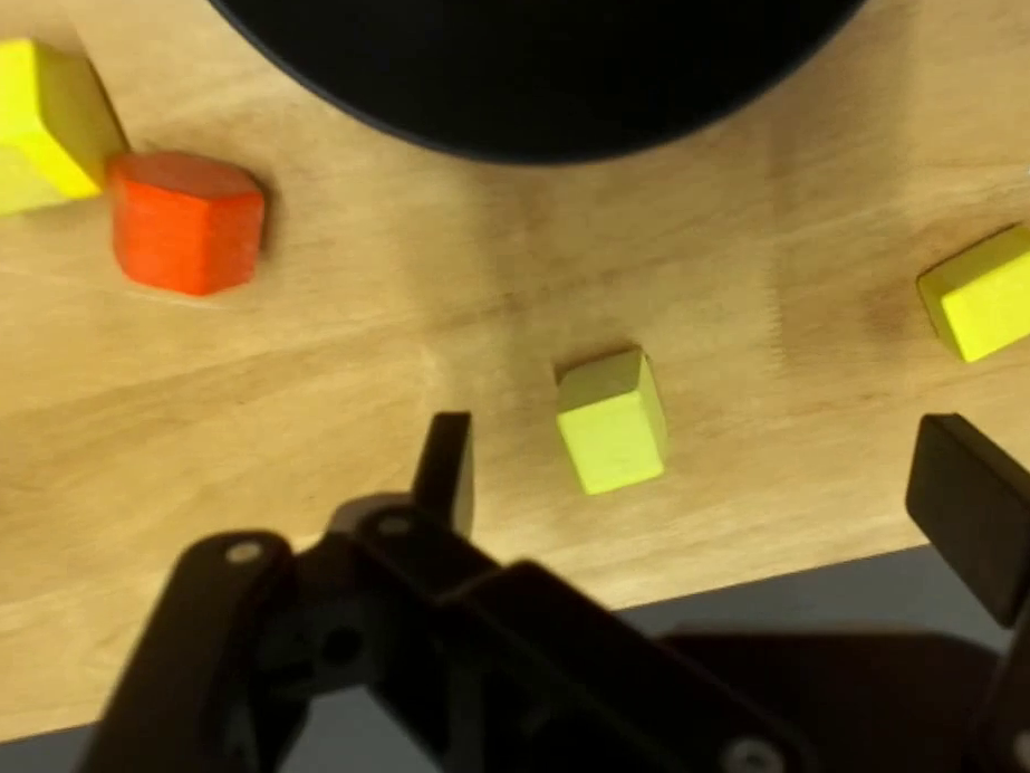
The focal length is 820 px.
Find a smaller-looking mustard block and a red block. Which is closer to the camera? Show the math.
Smaller-looking mustard block: at (993, 290), depth: about 25.9 cm
Red block: at (190, 204), depth: about 21.6 cm
Comparison: 21.6 < 25.9
Closer: red block
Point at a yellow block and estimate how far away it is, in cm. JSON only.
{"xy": [1, 137], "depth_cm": 20.3}
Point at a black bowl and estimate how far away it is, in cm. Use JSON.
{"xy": [632, 87], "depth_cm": 20.1}
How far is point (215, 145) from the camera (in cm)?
24.4
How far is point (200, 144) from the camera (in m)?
0.243
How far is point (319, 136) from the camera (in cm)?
24.4
